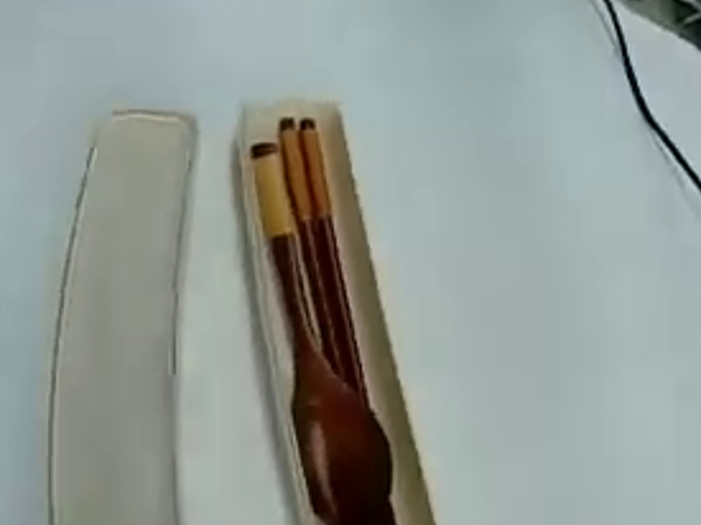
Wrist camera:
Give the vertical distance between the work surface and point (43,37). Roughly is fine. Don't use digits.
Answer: Zero centimetres.
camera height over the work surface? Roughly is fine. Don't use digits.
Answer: Twenty-two centimetres.
